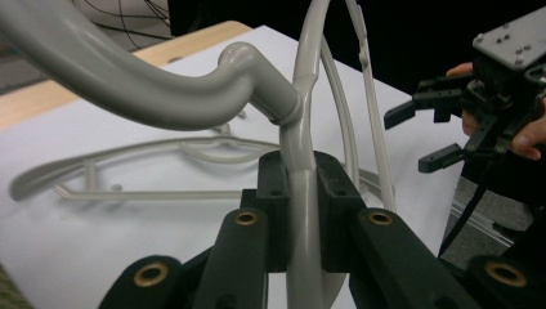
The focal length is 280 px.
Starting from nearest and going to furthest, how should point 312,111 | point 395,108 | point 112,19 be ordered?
point 395,108
point 312,111
point 112,19

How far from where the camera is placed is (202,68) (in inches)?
19.77

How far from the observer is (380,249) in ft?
0.199

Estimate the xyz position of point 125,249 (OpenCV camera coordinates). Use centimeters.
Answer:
(-14.4, 9.2, 27.1)

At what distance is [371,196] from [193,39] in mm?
488

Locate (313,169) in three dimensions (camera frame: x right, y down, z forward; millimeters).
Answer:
(14, 5, 93)

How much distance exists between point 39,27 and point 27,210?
0.323 metres

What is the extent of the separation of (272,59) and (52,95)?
1.224 ft

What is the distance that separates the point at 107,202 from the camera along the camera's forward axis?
300mm

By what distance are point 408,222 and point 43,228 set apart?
0.407 metres

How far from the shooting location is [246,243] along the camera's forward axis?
62 millimetres

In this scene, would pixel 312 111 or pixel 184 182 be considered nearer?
pixel 184 182

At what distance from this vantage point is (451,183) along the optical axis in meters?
0.417

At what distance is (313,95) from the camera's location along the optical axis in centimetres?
50.4

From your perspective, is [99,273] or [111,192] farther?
[111,192]

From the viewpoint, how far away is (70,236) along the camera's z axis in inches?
10.63

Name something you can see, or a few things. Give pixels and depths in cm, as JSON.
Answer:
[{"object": "hook", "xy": [128, 77], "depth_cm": 5.3}]

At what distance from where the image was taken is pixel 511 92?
26.2cm
